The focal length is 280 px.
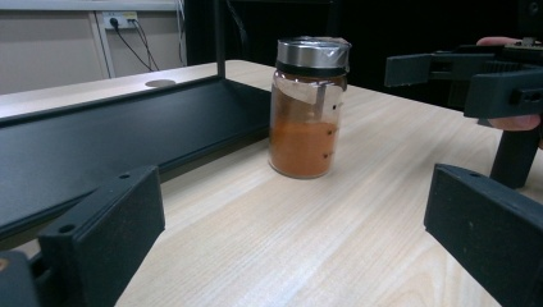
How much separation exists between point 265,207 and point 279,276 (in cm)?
6.5

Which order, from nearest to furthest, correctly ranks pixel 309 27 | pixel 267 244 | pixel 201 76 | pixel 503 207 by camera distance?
pixel 503 207 < pixel 267 244 < pixel 201 76 < pixel 309 27

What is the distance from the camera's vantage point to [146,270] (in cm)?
17.2

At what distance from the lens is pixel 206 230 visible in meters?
0.205

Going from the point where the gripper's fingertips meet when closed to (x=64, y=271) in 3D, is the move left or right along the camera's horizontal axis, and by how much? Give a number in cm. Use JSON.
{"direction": "left", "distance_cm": 5.4}

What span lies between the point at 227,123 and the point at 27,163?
192 millimetres

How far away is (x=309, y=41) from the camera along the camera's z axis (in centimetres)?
21.0

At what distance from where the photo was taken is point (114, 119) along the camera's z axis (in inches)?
13.04

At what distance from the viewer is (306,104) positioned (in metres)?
0.214

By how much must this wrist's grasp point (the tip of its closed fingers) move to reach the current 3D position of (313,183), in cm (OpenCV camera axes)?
(2.8, 1.9, 14.0)

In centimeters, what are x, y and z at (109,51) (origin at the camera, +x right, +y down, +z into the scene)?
(-84.9, -53.7, 144.7)

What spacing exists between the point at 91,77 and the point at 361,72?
1332 millimetres

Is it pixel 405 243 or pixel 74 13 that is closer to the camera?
pixel 405 243

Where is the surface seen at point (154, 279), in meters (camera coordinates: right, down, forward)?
(-0.071, 0.076, 0.167)

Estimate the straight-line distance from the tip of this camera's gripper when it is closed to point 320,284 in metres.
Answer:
0.090

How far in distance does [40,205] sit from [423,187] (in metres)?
0.310

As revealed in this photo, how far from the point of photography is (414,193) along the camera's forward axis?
0.795 ft

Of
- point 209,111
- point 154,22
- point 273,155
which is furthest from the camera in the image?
point 154,22

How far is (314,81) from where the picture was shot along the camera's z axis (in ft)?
0.676

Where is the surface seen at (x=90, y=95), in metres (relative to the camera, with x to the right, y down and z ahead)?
(-0.282, -0.092, 0.429)

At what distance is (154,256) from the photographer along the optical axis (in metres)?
0.182

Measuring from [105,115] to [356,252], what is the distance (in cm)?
32.2

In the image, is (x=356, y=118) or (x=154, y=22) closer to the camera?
(x=356, y=118)

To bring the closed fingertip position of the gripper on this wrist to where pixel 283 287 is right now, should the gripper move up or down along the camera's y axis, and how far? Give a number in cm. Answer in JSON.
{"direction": "down", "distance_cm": 7.1}

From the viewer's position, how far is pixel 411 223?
21.0cm

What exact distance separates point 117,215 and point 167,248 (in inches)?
5.16

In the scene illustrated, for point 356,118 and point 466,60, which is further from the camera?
point 356,118
